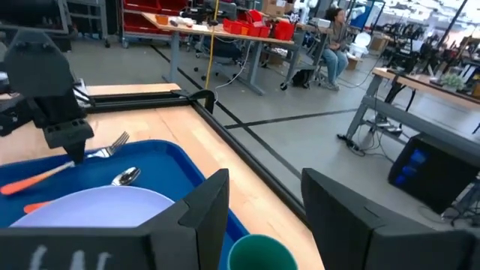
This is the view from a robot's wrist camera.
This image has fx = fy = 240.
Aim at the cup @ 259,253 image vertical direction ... Down.
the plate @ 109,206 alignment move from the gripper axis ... Left 21.7cm and down 17.8cm.
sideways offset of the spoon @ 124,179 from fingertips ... Left 22.3cm.
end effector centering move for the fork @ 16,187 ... Left 36.1cm and down 14.9cm.
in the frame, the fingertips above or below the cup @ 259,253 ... Above.
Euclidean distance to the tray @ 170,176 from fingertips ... 41.2cm.
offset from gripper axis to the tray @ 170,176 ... Left 15.4cm and down 19.1cm.
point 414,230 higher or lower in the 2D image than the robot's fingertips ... Lower.
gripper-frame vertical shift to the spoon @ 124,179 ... Down 17.0cm.
